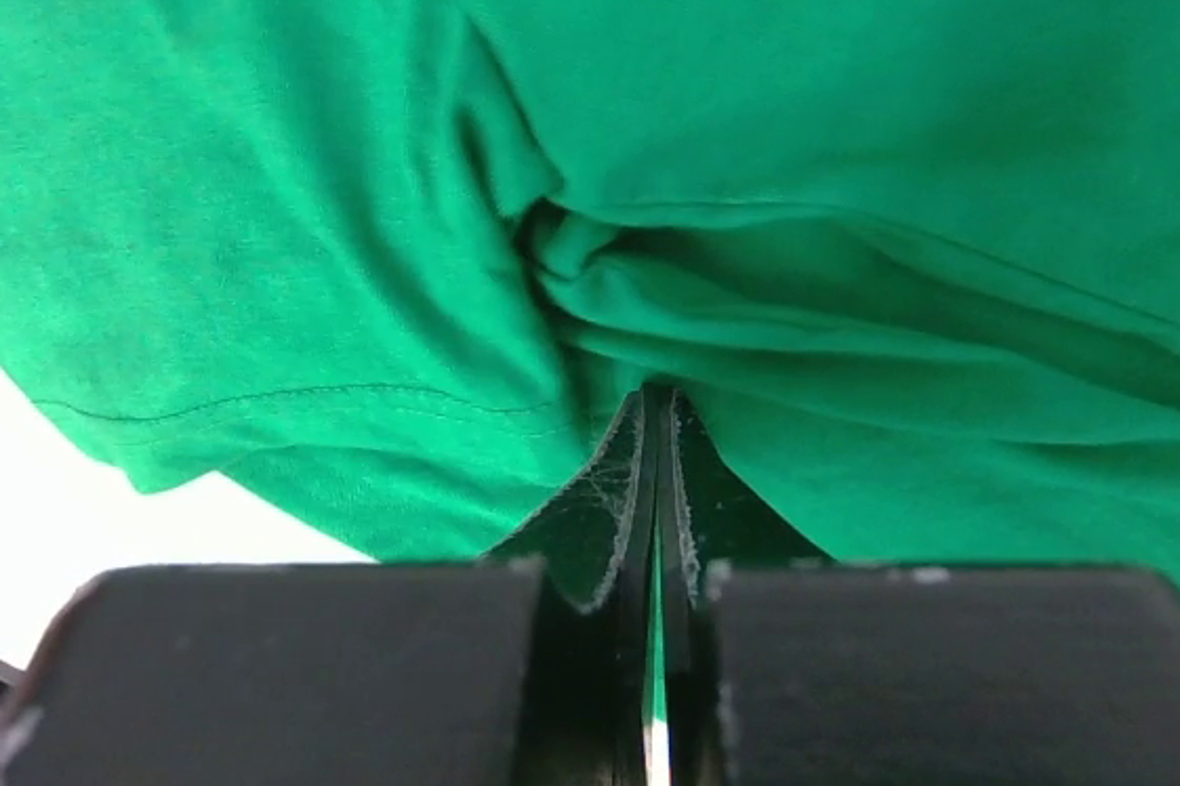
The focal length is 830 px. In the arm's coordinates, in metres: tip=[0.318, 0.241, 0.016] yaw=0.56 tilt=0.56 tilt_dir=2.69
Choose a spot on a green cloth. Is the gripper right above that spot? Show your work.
Green cloth: at (905, 125)
Going straight down, the gripper lands at: (658, 415)
Offset right in the image ≈ 0.038 m
Offset up in the image ≈ 0.057 m
Image right, in the arm's axes = (cos(yaw), sin(yaw)) = (cos(0.56), sin(0.56)) = (0.847, 0.531)
Image up, in the arm's axes = (-sin(yaw), cos(yaw)) = (-0.531, 0.847)
Move = offset right × image right + offset up × image up = 0.038 × (0.847, 0.531) + 0.057 × (-0.531, 0.847) = (0.002, 0.068) m
New position = tip + move = (0.318, 0.241) + (0.002, 0.068) = (0.320, 0.309) m
Length of the move = √(0.002² + 0.068²) = 0.068 m
Lined up (within 0.02 m)? 0.068 ≥ 0.02, so no
